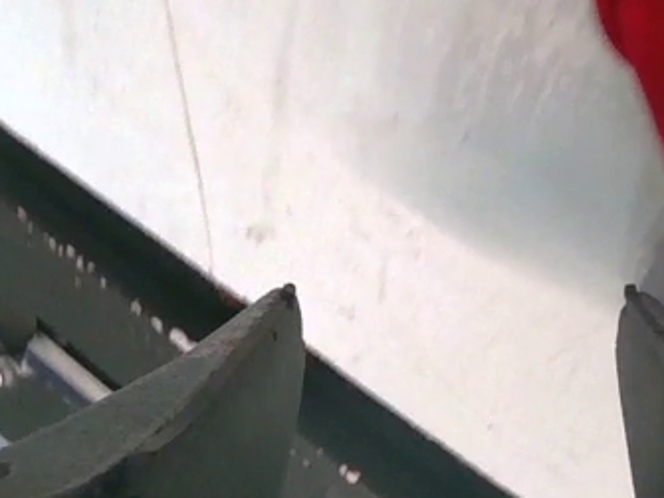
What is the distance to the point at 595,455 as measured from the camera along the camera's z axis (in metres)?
0.167

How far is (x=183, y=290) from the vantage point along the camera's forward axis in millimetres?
241

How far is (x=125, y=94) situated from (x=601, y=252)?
0.123 metres

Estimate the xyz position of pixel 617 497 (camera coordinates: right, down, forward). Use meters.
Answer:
(0.058, 0.050, 0.168)

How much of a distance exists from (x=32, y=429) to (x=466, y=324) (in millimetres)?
207

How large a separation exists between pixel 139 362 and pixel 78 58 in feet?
0.300

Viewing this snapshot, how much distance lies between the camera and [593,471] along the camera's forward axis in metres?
0.169

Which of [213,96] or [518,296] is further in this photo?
[213,96]

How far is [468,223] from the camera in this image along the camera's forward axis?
0.162m

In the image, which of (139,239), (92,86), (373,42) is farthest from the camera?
(139,239)

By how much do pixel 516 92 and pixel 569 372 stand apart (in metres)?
0.056

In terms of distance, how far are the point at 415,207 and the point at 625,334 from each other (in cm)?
4.9

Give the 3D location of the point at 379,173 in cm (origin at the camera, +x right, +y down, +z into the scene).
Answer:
(1.0, -1.5, 17.2)

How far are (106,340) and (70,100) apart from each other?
0.254 ft

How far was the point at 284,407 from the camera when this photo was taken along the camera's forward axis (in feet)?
0.463

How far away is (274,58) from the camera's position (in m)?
0.176

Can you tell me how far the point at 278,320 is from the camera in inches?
5.31

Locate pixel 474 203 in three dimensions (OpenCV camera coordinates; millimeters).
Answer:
(27, -9, 159)

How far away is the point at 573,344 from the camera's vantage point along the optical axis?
6.24 inches

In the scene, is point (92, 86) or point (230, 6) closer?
point (230, 6)

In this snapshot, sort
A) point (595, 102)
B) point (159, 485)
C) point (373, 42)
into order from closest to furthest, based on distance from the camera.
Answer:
point (159, 485), point (595, 102), point (373, 42)

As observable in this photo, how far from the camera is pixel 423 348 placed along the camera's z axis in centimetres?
18.6

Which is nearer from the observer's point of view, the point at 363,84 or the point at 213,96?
the point at 363,84
